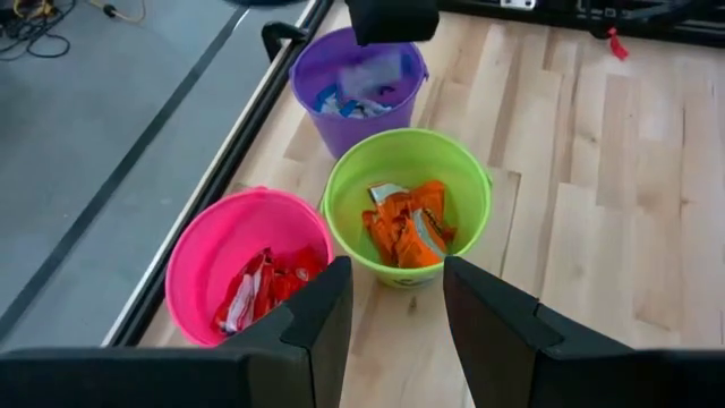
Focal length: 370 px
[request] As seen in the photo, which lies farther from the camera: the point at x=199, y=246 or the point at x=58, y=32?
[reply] The point at x=58, y=32 is further.
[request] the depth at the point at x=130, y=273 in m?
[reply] The point at x=130, y=273 sits about 1.38 meters away.
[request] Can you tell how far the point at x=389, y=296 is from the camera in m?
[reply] Roughly 0.40 meters.
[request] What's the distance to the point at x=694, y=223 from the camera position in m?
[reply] Looks like 0.41 meters.
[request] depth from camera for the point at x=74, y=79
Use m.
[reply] Its depth is about 1.93 meters.
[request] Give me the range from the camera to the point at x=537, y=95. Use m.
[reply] It's 0.51 meters away.
